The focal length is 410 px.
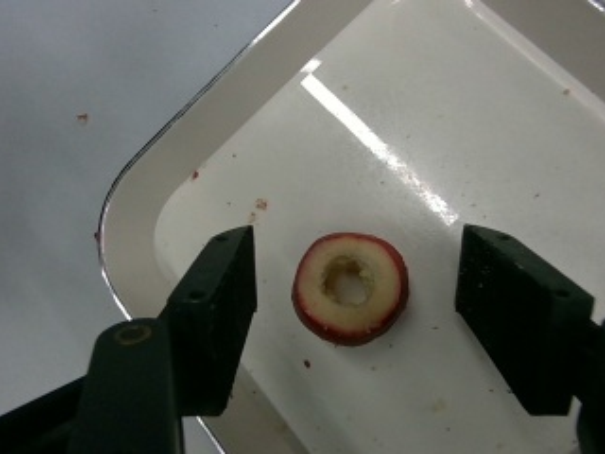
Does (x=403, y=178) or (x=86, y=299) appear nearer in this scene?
(x=403, y=178)

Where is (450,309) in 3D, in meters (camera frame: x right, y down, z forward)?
(0.042, 0.023, 0.115)

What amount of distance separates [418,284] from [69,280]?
0.403 ft

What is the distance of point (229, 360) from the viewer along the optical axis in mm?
76

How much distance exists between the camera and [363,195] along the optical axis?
0.125 metres

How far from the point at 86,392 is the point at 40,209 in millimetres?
131

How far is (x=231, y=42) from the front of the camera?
0.147 metres

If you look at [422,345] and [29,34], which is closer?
[422,345]

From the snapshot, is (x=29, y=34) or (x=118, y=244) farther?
(x=29, y=34)

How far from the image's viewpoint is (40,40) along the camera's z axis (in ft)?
0.556

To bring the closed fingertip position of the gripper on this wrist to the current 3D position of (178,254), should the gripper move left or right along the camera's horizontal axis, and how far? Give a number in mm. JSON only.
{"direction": "left", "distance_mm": 55}

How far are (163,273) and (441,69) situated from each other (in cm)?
11.0

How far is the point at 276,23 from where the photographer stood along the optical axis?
122mm

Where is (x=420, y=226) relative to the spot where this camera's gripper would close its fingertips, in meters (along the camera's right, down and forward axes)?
(0.021, -0.007, 0.008)

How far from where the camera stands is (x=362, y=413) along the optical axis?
117mm

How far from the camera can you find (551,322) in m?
0.063

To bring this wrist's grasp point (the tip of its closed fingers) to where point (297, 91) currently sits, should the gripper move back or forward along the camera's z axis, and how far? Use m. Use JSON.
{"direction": "forward", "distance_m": 0.023}

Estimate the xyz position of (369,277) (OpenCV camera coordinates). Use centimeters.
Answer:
(1.7, 1.3, 10.3)

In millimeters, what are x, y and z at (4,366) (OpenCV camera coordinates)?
(-109, 51, 154)

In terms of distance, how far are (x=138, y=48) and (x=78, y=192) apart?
0.192 feet

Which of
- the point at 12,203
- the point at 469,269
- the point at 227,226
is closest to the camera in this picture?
the point at 469,269

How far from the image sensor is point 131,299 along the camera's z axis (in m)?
0.126

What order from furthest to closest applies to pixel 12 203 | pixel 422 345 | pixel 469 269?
pixel 12 203 > pixel 422 345 > pixel 469 269

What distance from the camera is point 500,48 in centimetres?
12.0

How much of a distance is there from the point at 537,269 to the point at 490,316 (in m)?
0.016

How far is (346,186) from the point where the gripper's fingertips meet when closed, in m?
0.024

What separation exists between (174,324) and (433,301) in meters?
0.076
